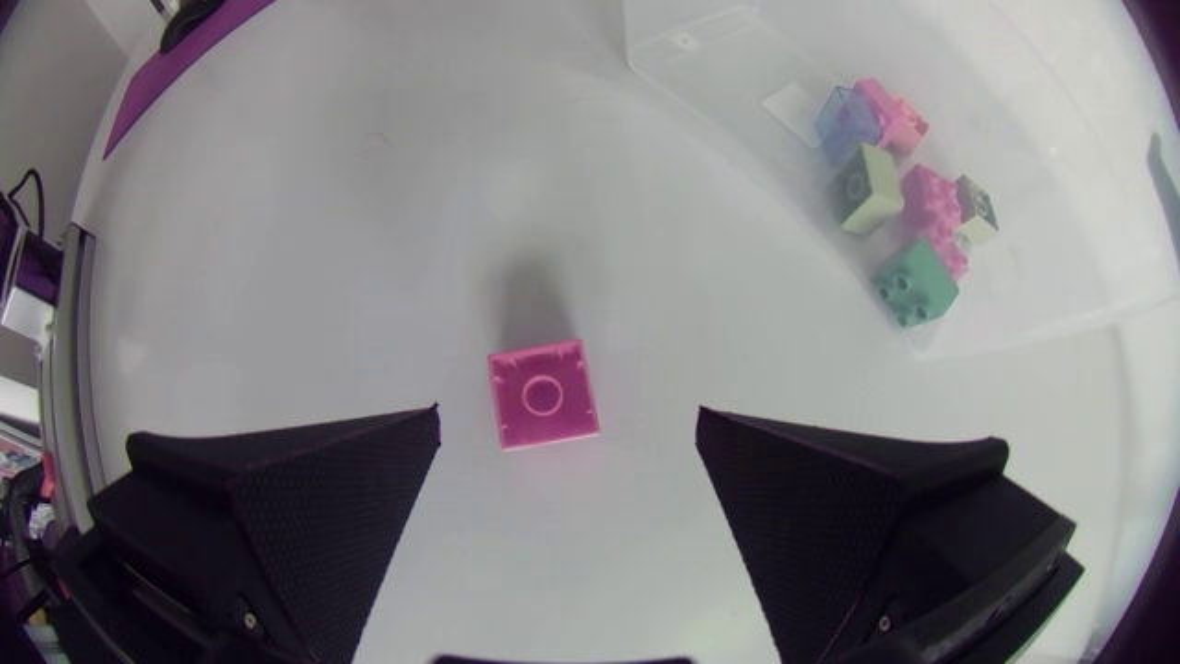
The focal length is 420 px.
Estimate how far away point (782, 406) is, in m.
0.150
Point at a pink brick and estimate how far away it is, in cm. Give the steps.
Location: (542, 397)
Edges: (495, 403), (589, 386)
Size in the image = sqrt((589 - 495)**2 + (403 - 386)**2) = 96 px
True size ~ 3.1 cm
Depth = focal length * true size / size in the image = 420 * 3.1 / 96 = 13.6 cm
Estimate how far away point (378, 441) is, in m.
0.072
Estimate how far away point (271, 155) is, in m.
0.192
